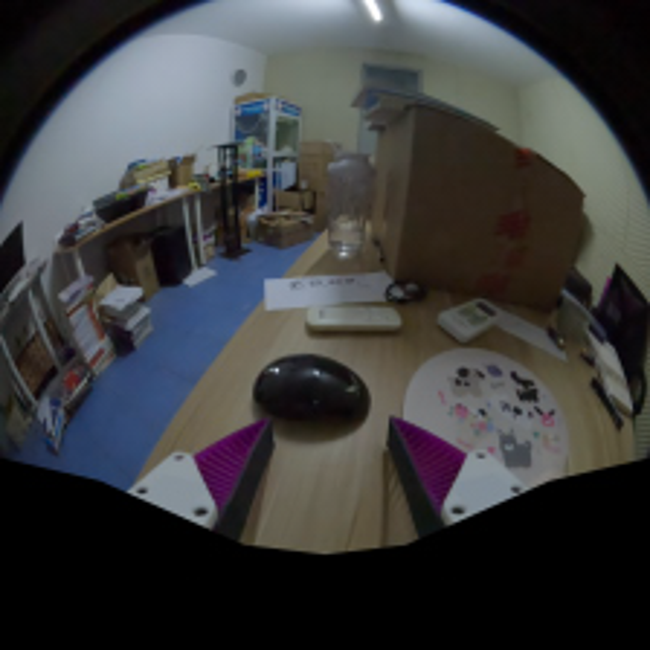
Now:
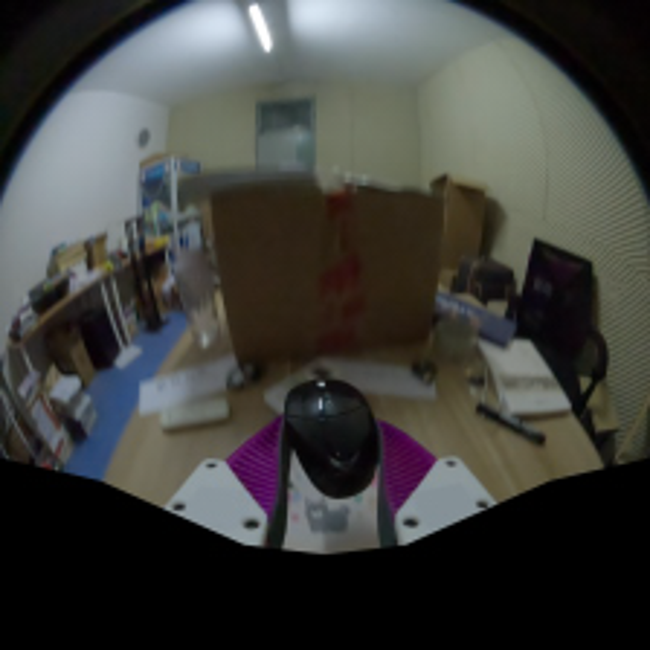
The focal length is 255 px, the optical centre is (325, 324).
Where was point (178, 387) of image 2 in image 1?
[321, 289]
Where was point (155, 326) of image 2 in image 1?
[234, 253]
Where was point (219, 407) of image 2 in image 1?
[389, 315]
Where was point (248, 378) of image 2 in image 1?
[411, 297]
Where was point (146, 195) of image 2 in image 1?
[240, 129]
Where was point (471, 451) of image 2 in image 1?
[590, 414]
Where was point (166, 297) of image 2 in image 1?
[251, 227]
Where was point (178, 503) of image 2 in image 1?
on the gripper
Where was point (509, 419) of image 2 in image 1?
[609, 398]
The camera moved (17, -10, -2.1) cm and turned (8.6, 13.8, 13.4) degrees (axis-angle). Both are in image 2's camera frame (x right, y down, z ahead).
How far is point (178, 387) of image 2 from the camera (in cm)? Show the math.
In image 1: (321, 289)
Lens distortion: too large to triangulate
Depth ≈ 41.0 cm
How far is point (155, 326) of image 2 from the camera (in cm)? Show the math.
In image 1: (234, 253)
Lens distortion: too large to triangulate
Depth ≈ 214.0 cm
